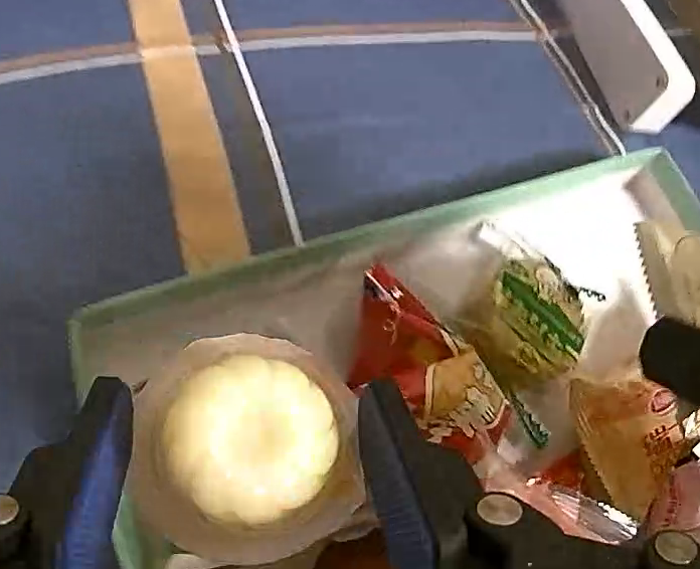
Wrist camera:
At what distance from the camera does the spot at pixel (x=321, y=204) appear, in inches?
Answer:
10.0 inches.
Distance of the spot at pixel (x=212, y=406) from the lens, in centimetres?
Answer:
Looks like 10.2 centimetres.
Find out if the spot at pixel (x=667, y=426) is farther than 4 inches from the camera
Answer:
yes
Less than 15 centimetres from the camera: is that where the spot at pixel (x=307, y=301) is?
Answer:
no
